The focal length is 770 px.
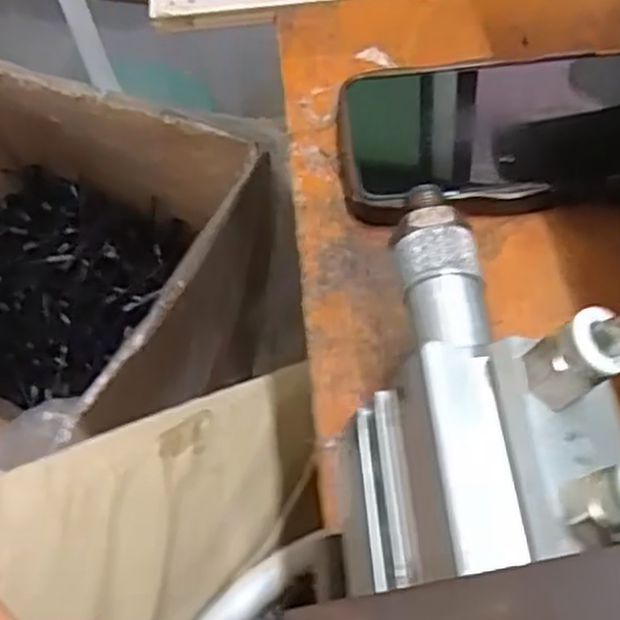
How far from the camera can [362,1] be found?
0.393 m

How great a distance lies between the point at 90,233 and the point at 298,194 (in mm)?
676

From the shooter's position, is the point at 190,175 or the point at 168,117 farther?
the point at 190,175

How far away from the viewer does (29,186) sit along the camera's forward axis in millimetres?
1027

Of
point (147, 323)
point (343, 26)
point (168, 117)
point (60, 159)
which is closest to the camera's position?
point (343, 26)

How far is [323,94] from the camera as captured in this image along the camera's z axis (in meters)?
0.354

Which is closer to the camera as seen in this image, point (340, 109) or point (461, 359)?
point (461, 359)

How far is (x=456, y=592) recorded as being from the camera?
13.4 cm

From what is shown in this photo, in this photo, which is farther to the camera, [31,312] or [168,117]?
[31,312]

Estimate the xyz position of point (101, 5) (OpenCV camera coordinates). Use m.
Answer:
(-0.427, -0.626, 1.619)

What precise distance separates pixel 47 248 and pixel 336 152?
70.3 centimetres

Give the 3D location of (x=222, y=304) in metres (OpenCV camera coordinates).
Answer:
(-0.080, -0.005, 0.722)

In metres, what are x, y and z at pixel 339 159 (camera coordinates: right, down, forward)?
(0.013, -0.064, 0.330)

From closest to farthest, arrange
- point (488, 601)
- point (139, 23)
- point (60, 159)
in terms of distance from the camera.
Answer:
1. point (488, 601)
2. point (60, 159)
3. point (139, 23)

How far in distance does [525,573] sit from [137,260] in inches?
33.83

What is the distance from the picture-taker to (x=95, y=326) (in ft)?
3.048

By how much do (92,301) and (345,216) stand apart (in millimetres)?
675

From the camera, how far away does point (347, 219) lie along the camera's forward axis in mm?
312

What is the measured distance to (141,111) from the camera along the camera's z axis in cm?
75.1

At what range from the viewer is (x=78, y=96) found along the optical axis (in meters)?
0.788

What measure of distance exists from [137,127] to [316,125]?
480mm

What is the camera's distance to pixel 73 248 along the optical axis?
37.32 inches

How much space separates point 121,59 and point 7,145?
1.965 ft
